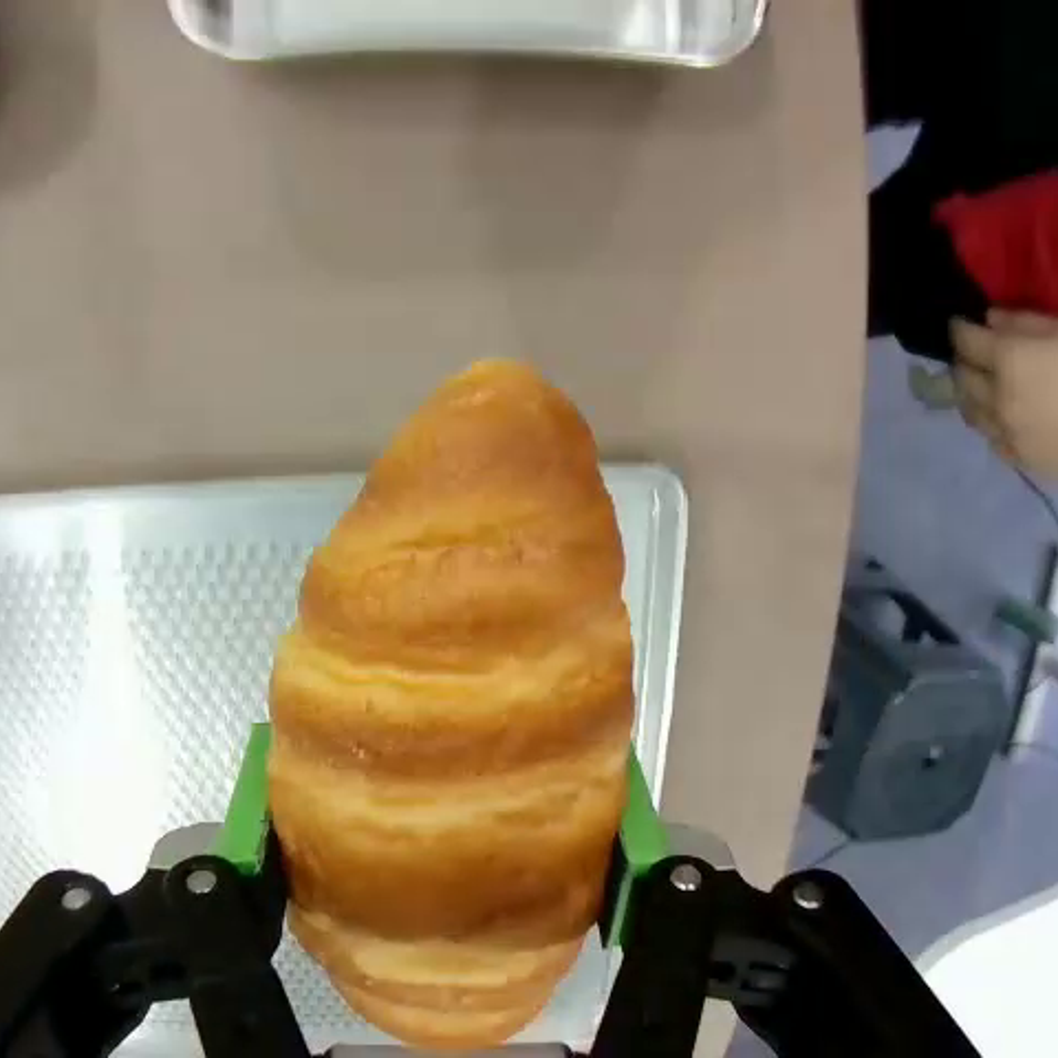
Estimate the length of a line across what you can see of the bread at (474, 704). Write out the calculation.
Real size: about 5.2 cm
Edges: (271, 699), (630, 709)
Apparent size = sqrt((630 - 271)^2 + (709 - 699)^2) = 359 px
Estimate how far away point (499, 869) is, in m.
0.101
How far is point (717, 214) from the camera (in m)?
0.270
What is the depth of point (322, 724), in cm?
10.7
